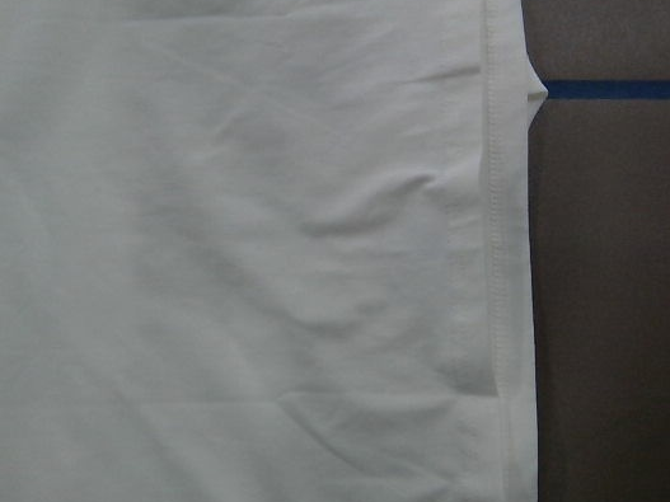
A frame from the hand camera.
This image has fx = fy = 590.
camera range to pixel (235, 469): 30.0 cm
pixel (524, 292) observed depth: 28.8 cm
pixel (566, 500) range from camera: 27.5 cm
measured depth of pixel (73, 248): 33.1 cm
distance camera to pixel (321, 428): 29.7 cm
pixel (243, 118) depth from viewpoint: 32.4 cm
